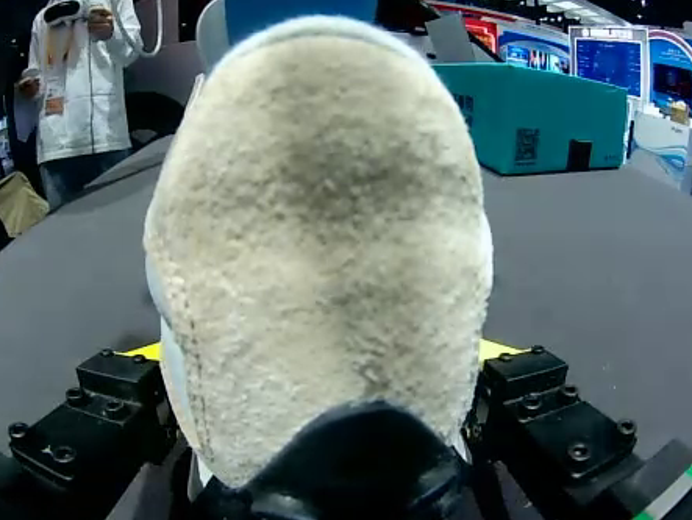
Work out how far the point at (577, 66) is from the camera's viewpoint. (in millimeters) 4587 mm.
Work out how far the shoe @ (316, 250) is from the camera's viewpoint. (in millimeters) 52 mm.
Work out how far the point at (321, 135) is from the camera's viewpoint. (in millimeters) 48 mm.
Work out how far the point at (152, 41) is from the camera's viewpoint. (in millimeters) 1827 mm.
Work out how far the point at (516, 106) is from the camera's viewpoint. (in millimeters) 329 mm.
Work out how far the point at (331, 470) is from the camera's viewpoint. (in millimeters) 49 mm.
